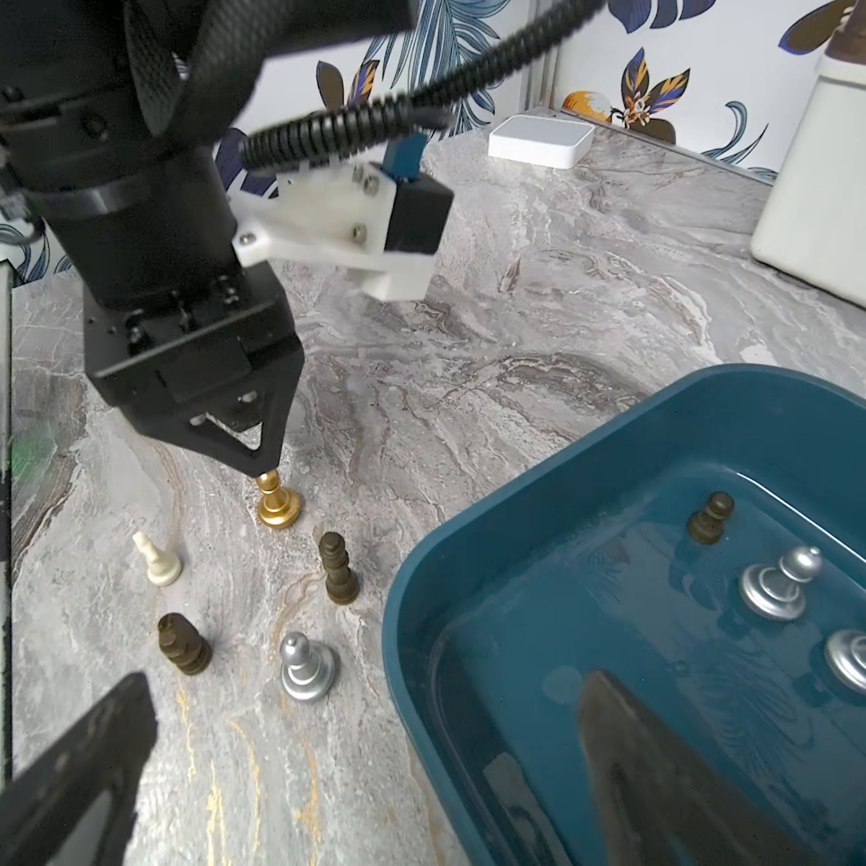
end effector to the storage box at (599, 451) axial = 5 in
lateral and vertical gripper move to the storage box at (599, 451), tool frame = Right by 4 in and down by 1 in
